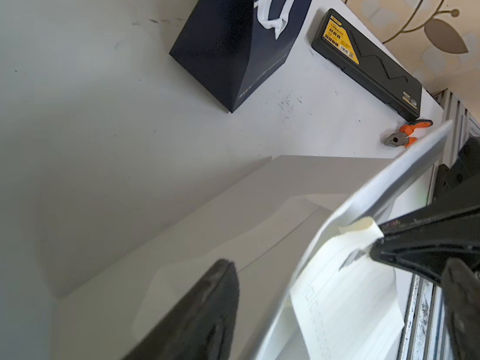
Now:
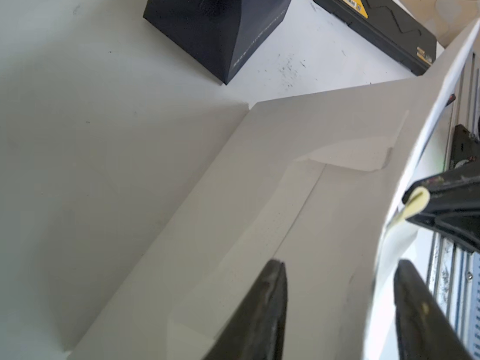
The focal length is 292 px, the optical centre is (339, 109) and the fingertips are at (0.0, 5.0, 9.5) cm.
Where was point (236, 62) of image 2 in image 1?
[242, 94]
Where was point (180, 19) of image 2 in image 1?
[199, 58]
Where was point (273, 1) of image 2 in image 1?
[276, 47]
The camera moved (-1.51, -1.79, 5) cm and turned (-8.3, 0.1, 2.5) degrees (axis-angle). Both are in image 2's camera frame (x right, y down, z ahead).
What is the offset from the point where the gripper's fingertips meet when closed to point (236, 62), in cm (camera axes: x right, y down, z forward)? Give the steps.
In image 1: (242, 94)
Lens distortion: small
Corrected for the turn = (242, 94) rotated by (8.3, -0.1, -2.5) degrees = (238, 55)
Shift in y = 55 − 62 = -7 px, too small to triangulate
Depth ≈ 29.5 cm
Right of the camera ≈ -10.4 cm
Down from the camera ≈ -4.5 cm
Offset = (right, down, depth) − fingertips = (-10.4, -4.5, 29.5) − (0.0, 5.0, 9.5) = (-10.4, -9.5, 20.0) cm
Between the fingers? no
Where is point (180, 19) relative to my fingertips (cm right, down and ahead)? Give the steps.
In image 1: (199, 58)
Lens distortion: small, but non-square pixels can throw off triangulation
Depth ≈ 26.8 cm
Right of the camera ≈ -14.7 cm
Down from the camera ≈ -7.7 cm
Offset = (right, down, depth) − fingertips = (-14.7, -7.7, 26.8) − (0.0, 5.0, 9.5) = (-14.7, -12.7, 17.3) cm
Between the fingers? no
